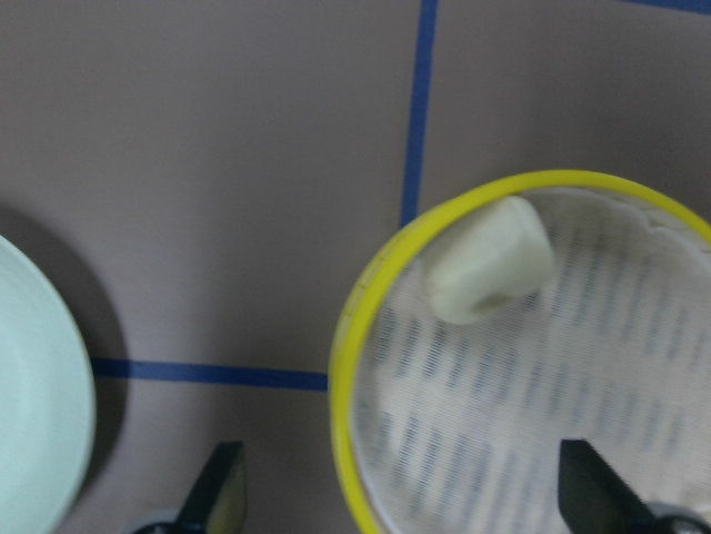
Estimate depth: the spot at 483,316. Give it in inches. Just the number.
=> 9.6
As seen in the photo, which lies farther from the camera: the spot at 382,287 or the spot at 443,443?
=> spot at 443,443
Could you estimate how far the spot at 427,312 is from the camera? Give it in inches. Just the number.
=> 10.0
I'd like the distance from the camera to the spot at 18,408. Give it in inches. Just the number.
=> 10.7
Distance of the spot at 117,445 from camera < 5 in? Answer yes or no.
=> no
